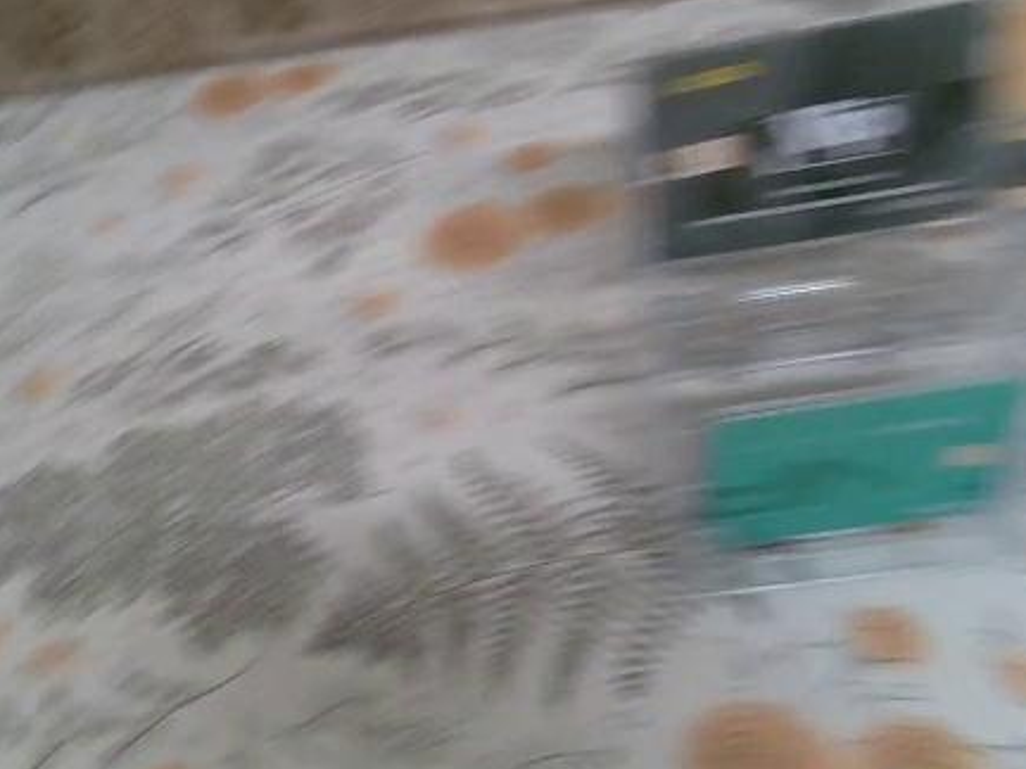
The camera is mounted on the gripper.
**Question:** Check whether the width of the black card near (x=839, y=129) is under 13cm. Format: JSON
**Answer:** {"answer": true}

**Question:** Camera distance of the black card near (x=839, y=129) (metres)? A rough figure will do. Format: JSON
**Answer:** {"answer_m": 0.25}

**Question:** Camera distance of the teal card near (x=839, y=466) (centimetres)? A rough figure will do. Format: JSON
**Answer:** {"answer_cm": 26}

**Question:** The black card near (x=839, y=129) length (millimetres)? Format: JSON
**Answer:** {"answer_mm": 88}

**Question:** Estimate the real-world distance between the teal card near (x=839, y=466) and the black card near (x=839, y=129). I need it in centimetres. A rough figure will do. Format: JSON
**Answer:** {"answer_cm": 9}

